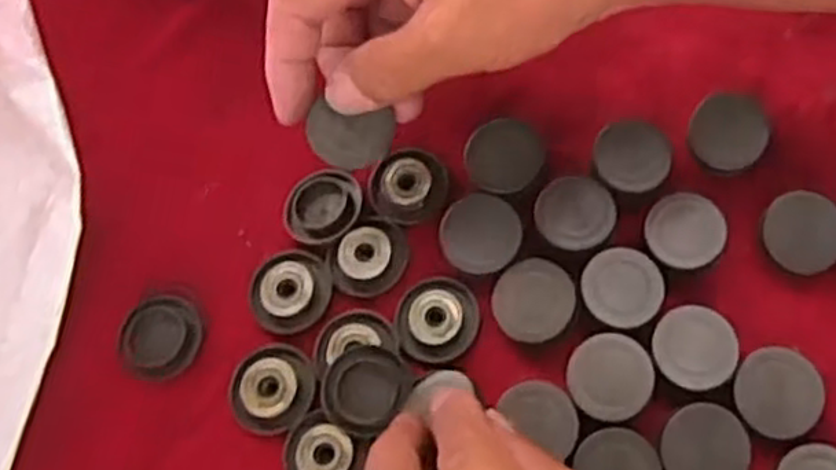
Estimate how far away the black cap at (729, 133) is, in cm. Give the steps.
Edge pixels: (687, 133), (771, 133)
Real size: about 3.6 cm
Size in the image = 771 - 687 = 84 px
Focal length: about 900 px
Distance from the camera = focal length * real size / size in the image = 900 * 3.6 / 84 = 38.6 cm
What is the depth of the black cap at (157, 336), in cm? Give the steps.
Edge pixels: (161, 292), (161, 381)
Real size: about 3.5 cm
Size in the image = 381 - 292 = 89 px
Distance from the camera = focal length * real size / size in the image = 900 * 3.5 / 89 = 35.4 cm
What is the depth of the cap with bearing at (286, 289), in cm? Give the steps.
Edge pixels: (290, 251), (290, 337)
Real size: about 3.5 cm
Size in the image = 337 - 251 = 86 px
Distance from the camera = focal length * real size / size in the image = 900 * 3.5 / 86 = 36.6 cm
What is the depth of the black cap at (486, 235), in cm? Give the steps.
Edge pixels: (481, 192), (481, 279)
Real size: about 3.6 cm
Size in the image = 279 - 192 = 87 px
Distance from the camera = focal length * real size / size in the image = 900 * 3.6 / 87 = 37.2 cm
